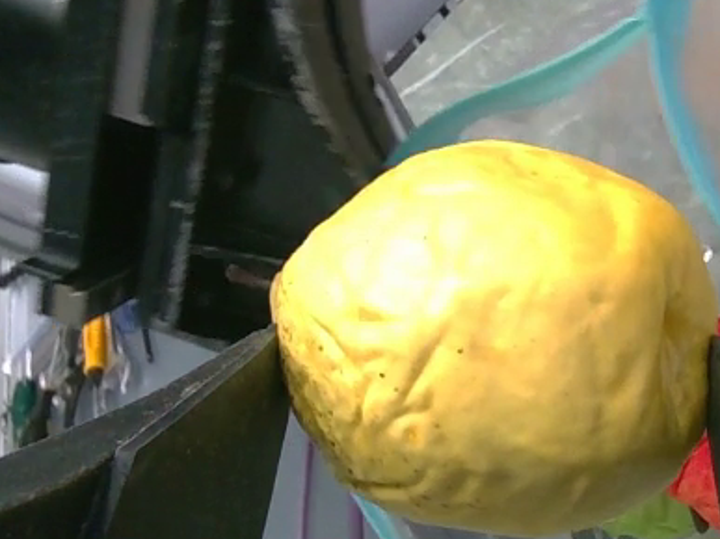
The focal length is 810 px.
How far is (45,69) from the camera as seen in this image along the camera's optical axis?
7.35 inches

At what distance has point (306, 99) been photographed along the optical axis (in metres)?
0.176

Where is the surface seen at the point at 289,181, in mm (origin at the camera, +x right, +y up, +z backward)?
(-15, 20, -192)

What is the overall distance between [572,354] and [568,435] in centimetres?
1.2

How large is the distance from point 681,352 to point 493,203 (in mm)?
39

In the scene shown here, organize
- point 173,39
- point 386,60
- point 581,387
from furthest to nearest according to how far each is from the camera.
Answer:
point 386,60 > point 173,39 > point 581,387

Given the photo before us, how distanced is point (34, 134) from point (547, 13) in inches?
17.15

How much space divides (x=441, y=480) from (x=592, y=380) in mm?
27

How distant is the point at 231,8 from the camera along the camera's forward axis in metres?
0.171

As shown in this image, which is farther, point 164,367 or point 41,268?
point 164,367

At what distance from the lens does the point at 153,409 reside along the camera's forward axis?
0.111m

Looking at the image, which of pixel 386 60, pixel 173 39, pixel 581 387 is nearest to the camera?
pixel 581 387

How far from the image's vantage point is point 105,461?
0.093 meters

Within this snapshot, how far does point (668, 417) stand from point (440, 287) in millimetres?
41

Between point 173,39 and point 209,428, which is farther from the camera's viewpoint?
point 173,39

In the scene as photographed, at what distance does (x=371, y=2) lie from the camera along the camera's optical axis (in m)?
0.695

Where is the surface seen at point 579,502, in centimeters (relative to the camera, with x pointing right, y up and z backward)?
(3.3, -3.6, -12.0)

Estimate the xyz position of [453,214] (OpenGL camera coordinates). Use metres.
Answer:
(0.015, 0.009, -0.125)

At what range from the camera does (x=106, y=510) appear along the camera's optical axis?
3.55 inches

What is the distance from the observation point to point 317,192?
0.629ft

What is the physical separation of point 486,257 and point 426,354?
0.055 feet

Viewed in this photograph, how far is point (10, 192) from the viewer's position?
0.591 metres

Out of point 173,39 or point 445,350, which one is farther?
point 173,39
